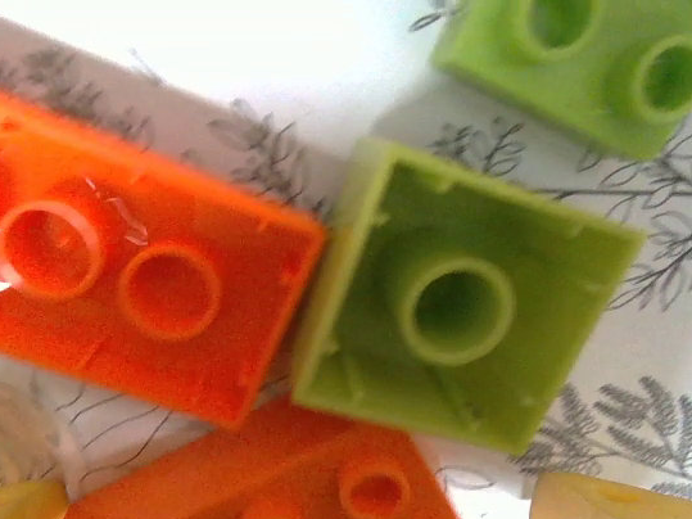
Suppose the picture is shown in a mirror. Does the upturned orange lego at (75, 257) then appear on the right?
yes

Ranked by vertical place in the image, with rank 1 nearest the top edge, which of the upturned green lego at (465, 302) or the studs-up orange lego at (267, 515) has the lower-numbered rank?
the upturned green lego

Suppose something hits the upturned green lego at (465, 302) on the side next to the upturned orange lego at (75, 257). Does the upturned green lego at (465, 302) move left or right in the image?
right

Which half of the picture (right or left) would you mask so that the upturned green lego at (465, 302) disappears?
right

